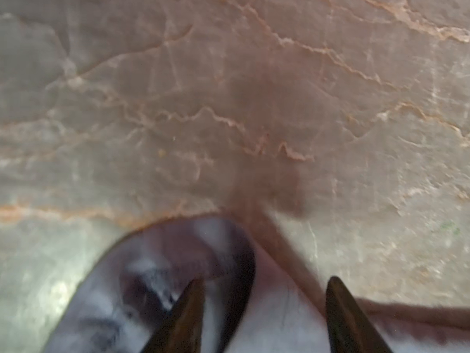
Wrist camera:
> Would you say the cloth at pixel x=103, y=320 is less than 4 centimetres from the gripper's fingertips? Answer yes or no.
no
